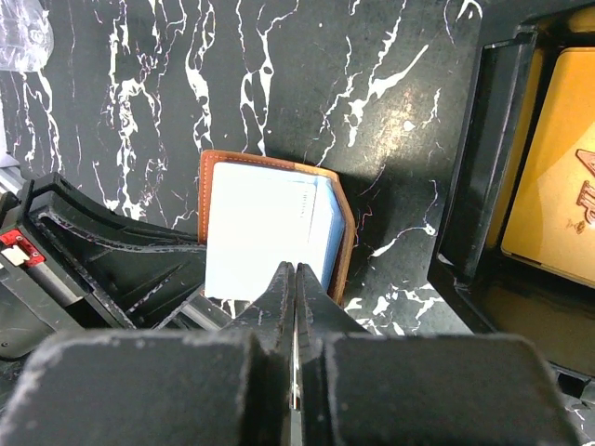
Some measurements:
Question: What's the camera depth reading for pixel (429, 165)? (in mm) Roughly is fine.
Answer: around 193 millimeters

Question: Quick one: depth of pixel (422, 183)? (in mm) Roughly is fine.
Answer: around 197 millimeters

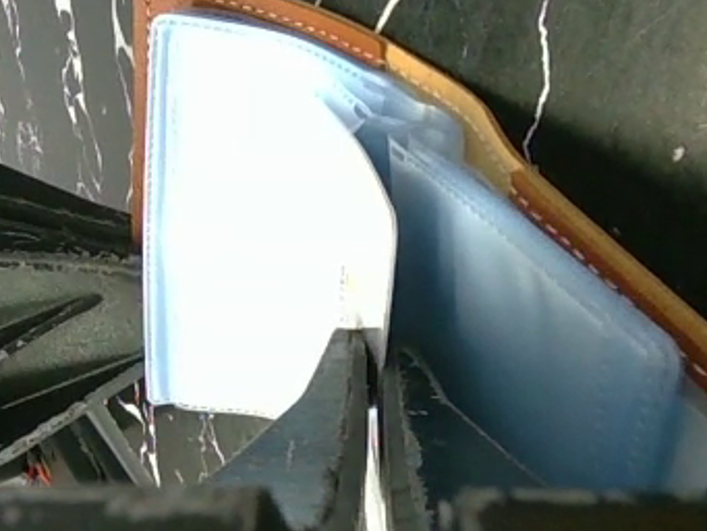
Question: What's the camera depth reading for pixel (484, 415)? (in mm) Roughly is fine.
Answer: around 122 millimeters

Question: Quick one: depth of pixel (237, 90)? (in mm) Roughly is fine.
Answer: around 152 millimeters

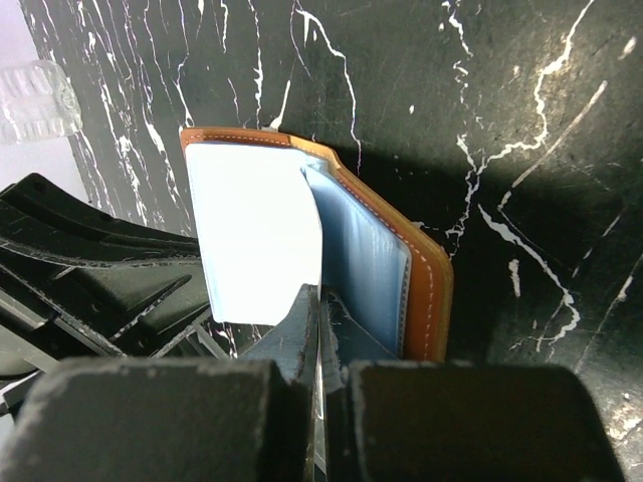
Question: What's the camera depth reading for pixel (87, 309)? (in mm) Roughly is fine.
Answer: around 185 millimeters

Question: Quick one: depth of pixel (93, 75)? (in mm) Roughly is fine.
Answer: around 324 millimeters

